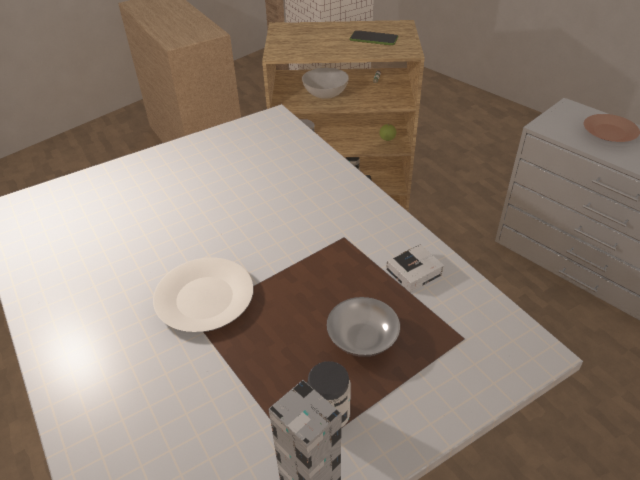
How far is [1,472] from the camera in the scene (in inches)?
71.28

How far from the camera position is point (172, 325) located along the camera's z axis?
41.52 inches

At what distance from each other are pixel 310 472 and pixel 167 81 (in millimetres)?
2232

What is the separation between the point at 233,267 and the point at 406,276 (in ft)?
1.14

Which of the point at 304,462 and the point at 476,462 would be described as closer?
the point at 304,462

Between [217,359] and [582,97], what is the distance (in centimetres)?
280.9

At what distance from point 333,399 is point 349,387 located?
35mm

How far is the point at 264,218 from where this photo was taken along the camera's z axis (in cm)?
130.3

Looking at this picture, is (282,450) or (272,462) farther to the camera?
(272,462)

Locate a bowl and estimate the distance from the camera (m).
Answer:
(363,326), 1.061 m

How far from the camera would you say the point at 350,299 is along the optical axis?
3.503 feet

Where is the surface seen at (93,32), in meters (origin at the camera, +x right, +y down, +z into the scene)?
(-1.242, -1.138, 3.140)

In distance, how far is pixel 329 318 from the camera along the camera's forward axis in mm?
1036

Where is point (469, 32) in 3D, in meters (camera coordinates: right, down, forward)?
(0.890, -1.236, 3.410)

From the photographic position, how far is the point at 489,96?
11.406 feet

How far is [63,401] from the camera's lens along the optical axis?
96.6 centimetres

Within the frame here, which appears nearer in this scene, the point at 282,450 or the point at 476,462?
the point at 282,450

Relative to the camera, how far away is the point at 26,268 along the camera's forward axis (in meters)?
1.20
